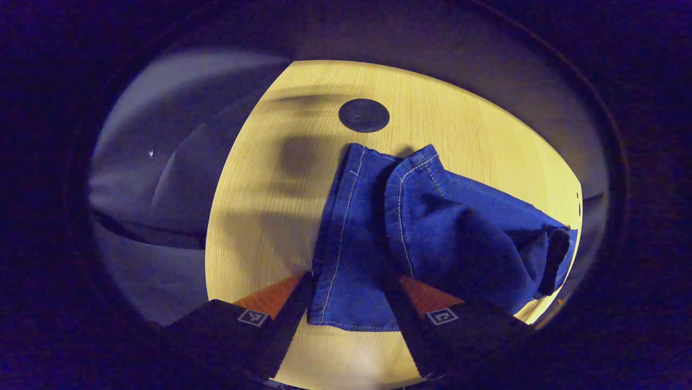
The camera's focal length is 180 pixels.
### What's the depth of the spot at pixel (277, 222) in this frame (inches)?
6.6 inches or so.

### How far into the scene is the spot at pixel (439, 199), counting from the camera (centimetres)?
Looks like 14.1 centimetres.

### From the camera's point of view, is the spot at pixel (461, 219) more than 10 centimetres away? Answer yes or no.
Yes.

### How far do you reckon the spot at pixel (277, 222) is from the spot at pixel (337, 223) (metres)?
About 0.067 metres, straight-line.

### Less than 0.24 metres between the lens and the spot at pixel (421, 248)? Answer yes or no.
Yes.

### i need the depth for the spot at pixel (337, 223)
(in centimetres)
Its depth is about 14.5 centimetres.

